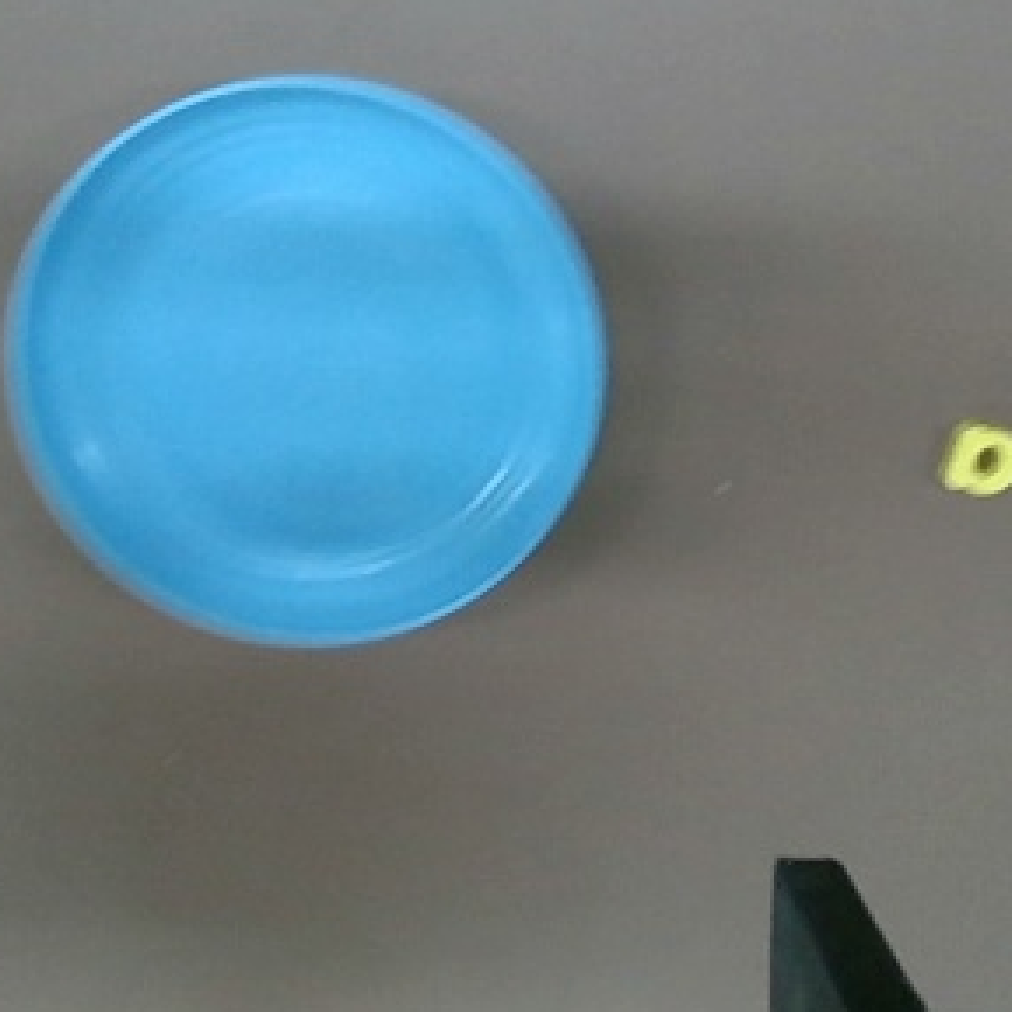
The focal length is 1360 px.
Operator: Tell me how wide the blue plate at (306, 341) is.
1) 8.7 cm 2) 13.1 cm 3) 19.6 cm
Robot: 3
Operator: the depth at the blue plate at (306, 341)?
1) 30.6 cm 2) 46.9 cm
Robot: 2
